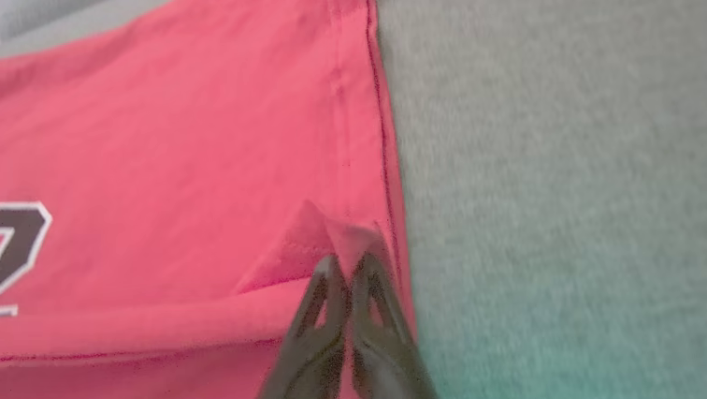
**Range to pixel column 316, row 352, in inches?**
Roughly 3.0 inches from the viewpoint.

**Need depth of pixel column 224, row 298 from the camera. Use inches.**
It's roughly 5.2 inches from the lens.

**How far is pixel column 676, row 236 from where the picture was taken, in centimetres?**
Estimated at 12.1 centimetres.

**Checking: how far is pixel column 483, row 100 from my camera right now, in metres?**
Approximately 0.163 metres.

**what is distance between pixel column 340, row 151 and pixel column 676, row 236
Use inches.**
That's roughly 4.0 inches.

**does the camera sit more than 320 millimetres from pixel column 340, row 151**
No

